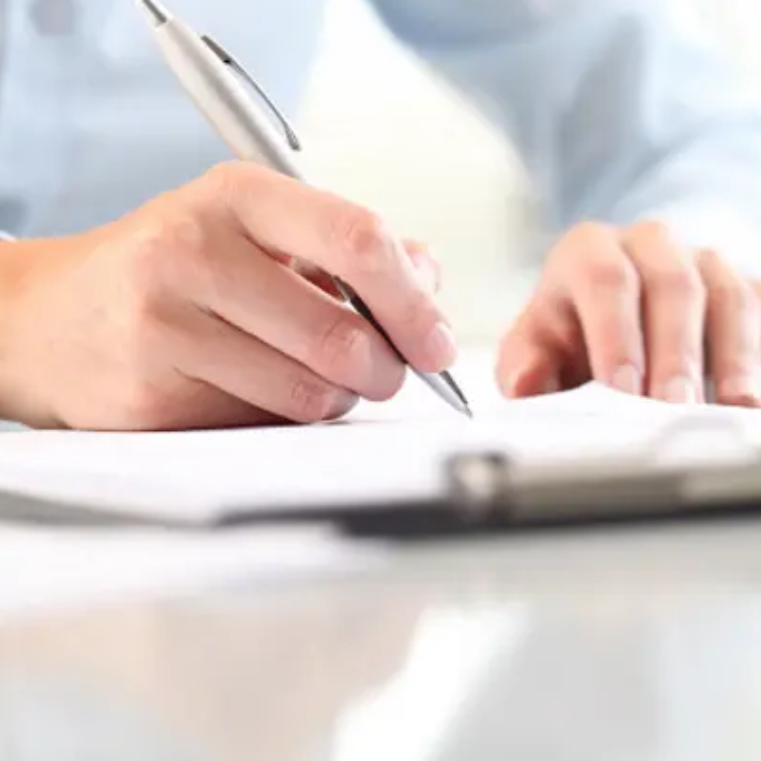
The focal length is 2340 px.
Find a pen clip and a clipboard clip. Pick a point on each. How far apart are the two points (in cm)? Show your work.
Pen clip: pixel (254, 86), depth ≈ 62.0 cm
Clipboard clip: pixel (743, 474), depth ≈ 40.6 cm
Difference in the image plane ≈ 13.7 cm
Depth difference = 62.0 − 40.6 = 21.4 cm
Straight-line distance = √(difference in the image plane² + depth difference²) = √(13.7² + 21.4²) = 25.4 cm
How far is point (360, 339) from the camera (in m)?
0.554
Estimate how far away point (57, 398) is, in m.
0.596
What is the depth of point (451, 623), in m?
0.365
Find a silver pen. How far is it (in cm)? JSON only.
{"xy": [254, 135], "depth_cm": 59.6}
